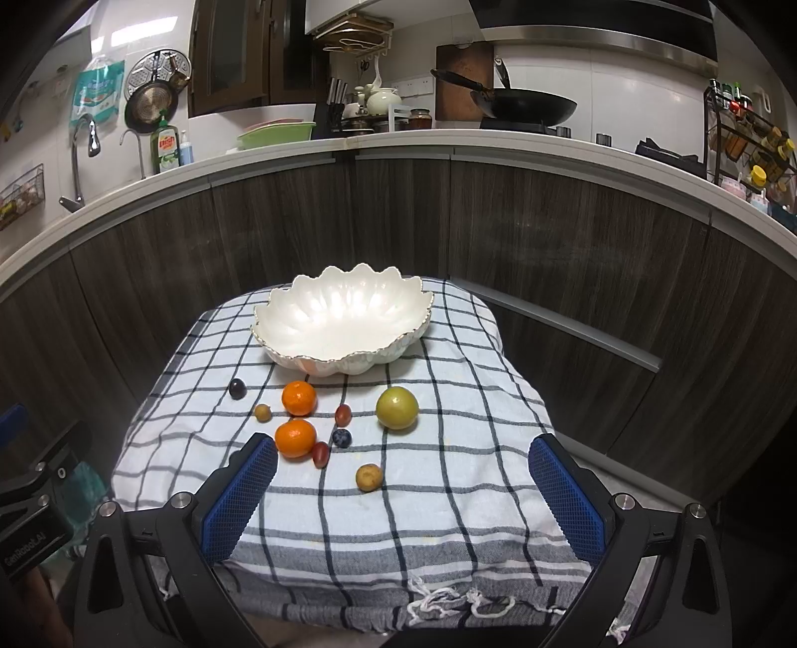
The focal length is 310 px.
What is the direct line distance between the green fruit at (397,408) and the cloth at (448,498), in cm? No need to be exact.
approximately 11 cm
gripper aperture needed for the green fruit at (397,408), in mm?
approximately 46 mm
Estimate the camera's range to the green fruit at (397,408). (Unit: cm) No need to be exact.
approximately 32 cm
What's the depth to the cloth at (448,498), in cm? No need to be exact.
approximately 26 cm
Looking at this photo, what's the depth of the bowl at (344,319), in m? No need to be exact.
approximately 0.53 m
